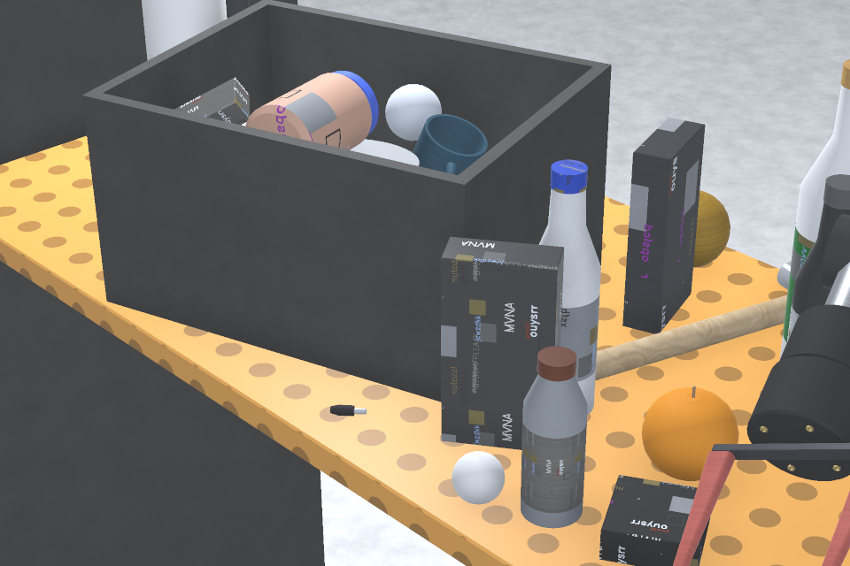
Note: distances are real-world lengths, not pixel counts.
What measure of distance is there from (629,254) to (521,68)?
22.0 centimetres

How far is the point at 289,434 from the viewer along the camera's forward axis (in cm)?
142.0

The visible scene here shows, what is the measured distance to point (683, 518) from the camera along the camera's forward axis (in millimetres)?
1246

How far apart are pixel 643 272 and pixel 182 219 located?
0.432 m

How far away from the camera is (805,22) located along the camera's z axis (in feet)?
15.658

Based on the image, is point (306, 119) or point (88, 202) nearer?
point (306, 119)

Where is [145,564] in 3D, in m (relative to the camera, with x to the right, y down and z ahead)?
(-0.394, 0.398, 2.287)

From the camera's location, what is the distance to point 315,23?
66.50 inches

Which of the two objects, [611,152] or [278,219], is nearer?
[278,219]

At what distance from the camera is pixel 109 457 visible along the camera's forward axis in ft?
7.109

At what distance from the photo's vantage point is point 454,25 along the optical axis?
477.6cm

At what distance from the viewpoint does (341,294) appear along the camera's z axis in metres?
1.446

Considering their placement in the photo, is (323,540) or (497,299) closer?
(497,299)

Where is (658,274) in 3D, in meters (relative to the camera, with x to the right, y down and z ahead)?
(0.217, -0.008, 1.510)

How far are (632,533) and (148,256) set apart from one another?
1.870 ft

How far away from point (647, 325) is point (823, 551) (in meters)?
0.344

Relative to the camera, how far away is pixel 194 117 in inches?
57.11
